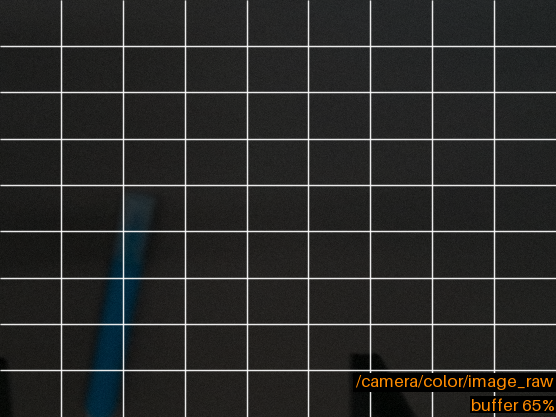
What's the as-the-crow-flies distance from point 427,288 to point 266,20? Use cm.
17.1cm
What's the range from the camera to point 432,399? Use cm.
35.9cm
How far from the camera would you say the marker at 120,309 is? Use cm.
30.0cm
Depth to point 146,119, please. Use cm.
27.7cm
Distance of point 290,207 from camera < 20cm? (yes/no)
No
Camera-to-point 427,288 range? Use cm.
33.3cm
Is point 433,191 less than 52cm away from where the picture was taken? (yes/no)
Yes
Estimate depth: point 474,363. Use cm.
35.4cm
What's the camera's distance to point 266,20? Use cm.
26.9cm
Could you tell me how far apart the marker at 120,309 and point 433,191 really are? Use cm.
17.5cm
